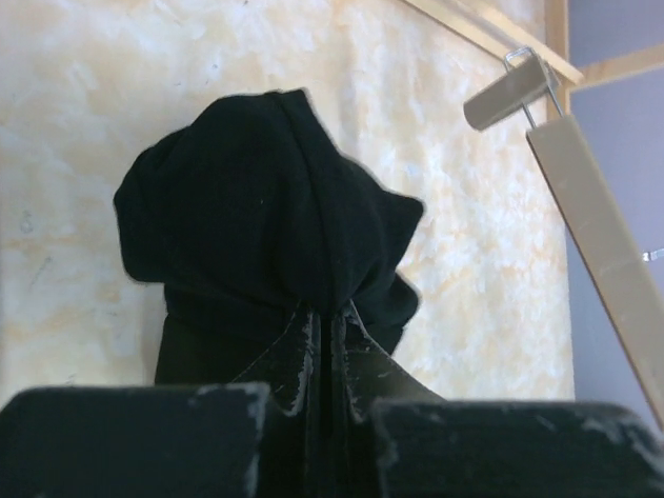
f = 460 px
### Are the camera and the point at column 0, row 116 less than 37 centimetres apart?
yes

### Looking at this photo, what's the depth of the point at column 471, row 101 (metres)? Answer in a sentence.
The point at column 471, row 101 has a depth from the camera of 0.295 metres.

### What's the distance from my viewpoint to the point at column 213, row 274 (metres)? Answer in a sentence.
The point at column 213, row 274 appears at a camera distance of 0.141 metres.

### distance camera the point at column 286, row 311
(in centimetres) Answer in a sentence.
The point at column 286, row 311 appears at a camera distance of 13.9 centimetres.

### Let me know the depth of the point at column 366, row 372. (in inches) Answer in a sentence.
The depth of the point at column 366, row 372 is 3.4 inches.

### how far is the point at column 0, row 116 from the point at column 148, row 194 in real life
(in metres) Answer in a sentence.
The segment joining the point at column 148, row 194 and the point at column 0, row 116 has a length of 0.126 metres.

